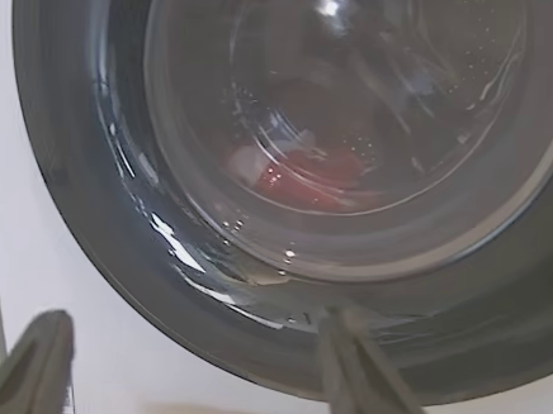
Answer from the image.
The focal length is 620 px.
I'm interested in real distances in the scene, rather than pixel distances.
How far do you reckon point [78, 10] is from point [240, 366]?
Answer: roughly 31.4 centimeters
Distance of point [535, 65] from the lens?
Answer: Roughly 44.8 centimeters.
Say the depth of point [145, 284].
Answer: Depth: 53.1 centimeters.
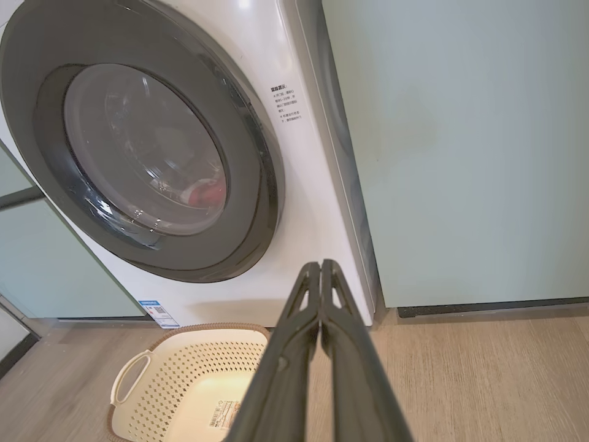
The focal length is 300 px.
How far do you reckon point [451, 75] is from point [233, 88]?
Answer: roughly 27.1 centimeters
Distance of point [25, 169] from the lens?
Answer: Roughly 60.0 centimeters.
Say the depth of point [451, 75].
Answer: Depth: 34.2 centimeters.
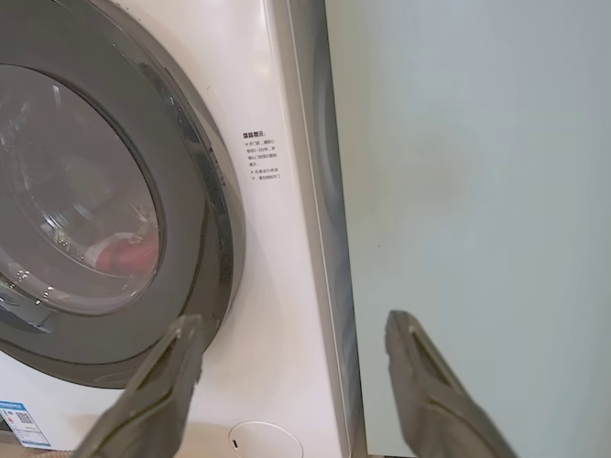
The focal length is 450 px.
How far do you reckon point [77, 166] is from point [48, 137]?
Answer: roughly 4.2 centimeters
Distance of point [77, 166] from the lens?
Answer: Roughly 49.5 centimeters.
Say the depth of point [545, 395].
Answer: Depth: 51.0 centimeters.
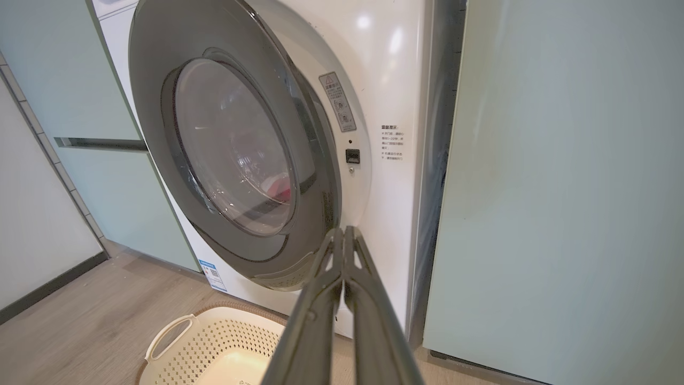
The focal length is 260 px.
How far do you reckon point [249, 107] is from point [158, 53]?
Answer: roughly 16.5 centimeters
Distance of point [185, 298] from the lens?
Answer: Roughly 83.3 centimeters.
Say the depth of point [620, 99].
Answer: Depth: 24.4 centimeters.
